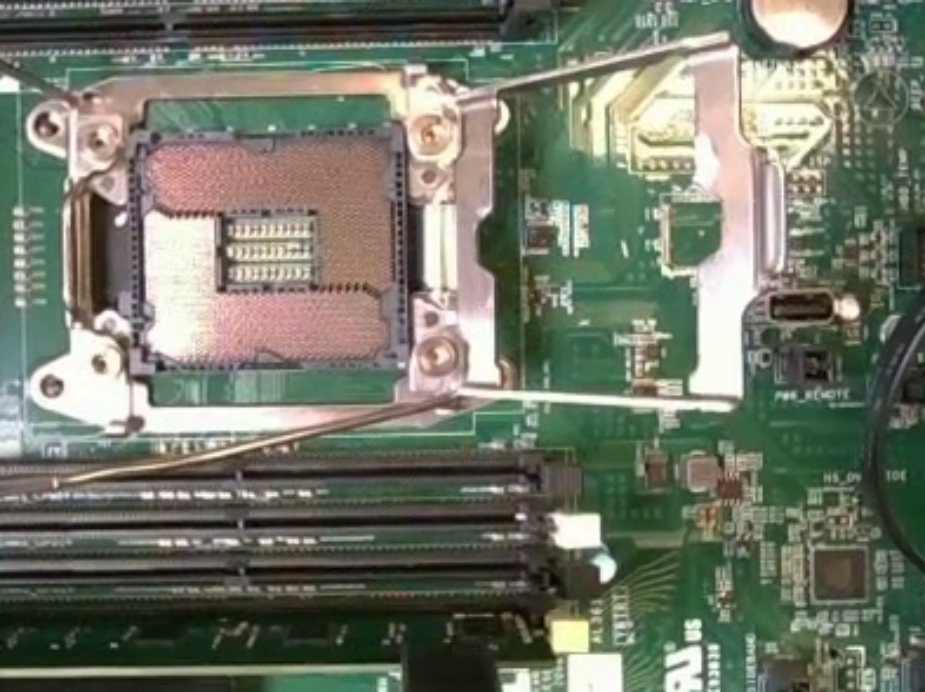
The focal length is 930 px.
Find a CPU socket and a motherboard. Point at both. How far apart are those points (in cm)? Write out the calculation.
CPU socket: pixel (283, 245), depth ≈ 19.8 cm
Motherboard: pixel (547, 314), depth ≈ 20.0 cm
Difference in the image plane ≈ 5.8 cm
Depth difference = 20.0 − 19.8 = 0.2 cm
Distance = √(difference in the image plane² + depth difference²) = √(5.8² + 0.2²) = 5.8 cm
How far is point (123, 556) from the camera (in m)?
0.20
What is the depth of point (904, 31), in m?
0.20
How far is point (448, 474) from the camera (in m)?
0.20
